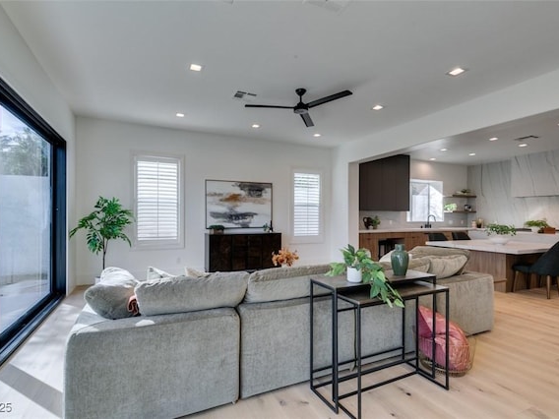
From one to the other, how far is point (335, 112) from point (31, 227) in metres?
4.31

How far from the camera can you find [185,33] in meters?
2.69

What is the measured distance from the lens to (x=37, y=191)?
3.61 meters

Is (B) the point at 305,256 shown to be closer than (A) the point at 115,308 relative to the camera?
No

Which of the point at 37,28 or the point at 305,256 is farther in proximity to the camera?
the point at 305,256

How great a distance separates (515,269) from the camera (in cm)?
495

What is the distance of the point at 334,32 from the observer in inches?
107

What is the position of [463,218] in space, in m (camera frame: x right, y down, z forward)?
(5.57, 0.29, 9.41)

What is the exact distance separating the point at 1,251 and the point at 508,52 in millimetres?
5157

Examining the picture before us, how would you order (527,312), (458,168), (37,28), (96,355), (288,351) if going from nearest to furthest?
1. (96,355)
2. (288,351)
3. (37,28)
4. (527,312)
5. (458,168)

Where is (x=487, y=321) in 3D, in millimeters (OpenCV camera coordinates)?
(2171, 1168, 3239)

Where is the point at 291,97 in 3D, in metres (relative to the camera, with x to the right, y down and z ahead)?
(0.17, -1.54, 4.20)

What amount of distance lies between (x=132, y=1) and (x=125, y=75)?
4.52 ft

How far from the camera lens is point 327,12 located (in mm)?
2436

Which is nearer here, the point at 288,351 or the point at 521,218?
the point at 288,351

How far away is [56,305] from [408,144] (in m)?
5.83

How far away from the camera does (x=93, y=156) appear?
5125 millimetres

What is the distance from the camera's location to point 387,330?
2.53 m

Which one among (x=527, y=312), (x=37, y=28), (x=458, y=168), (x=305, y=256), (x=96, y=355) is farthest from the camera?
(x=458, y=168)

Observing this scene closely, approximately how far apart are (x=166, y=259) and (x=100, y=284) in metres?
3.90

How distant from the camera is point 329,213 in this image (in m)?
7.38

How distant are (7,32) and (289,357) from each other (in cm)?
339

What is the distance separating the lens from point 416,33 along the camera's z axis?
2.75 metres
